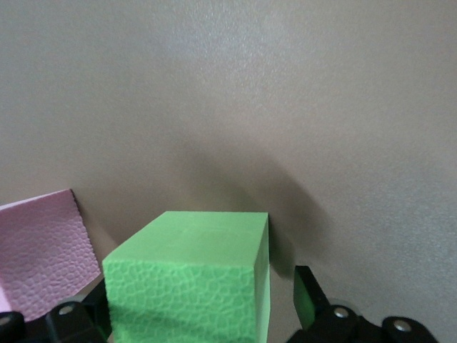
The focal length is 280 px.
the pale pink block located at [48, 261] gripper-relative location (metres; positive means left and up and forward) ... (+0.09, +0.02, -0.02)
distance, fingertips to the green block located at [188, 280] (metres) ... 0.07
